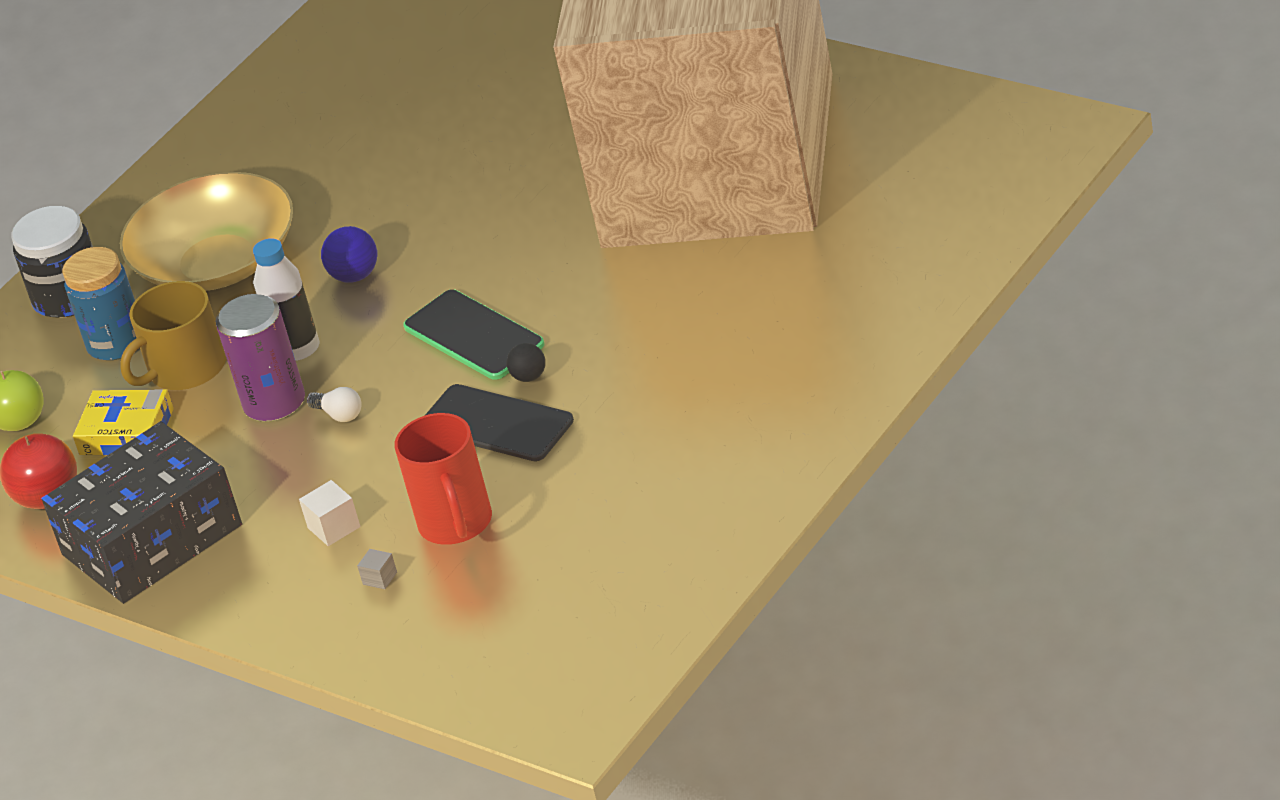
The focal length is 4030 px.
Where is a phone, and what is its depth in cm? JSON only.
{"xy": [505, 421], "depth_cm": 404.8}
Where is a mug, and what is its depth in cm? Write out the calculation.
Location: (174, 337)
Opposite edges: (151, 288), (180, 389)
Size in the image = √((180 − 151)² + (389 − 288)²) = 105 px
True size ≈ 11.3 cm
Distance from the camera = focal length × true size / size in the image = 4030 × 11.3 / 105 = 433.7 cm
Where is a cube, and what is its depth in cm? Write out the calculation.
Location: (329, 513)
Opposite edges: (315, 489), (343, 536)
Size in the image = √((343 − 315)² + (536 − 489)²) = 55 px
True size ≈ 5.4 cm
Distance from the camera = focal length × true size / size in the image = 4030 × 5.4 / 55 = 395.7 cm
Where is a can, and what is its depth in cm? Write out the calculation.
Location: (260, 357)
Opposite edges: (241, 296), (280, 419)
Size in the image = √((280 − 241)² + (419 − 296)²) = 129 px
True size ≈ 13.4 cm
Distance from the camera = focal length × true size / size in the image = 4030 × 13.4 / 129 = 418.6 cm
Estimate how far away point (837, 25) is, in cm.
572.6
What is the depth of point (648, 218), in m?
4.220
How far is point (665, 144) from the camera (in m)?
4.154
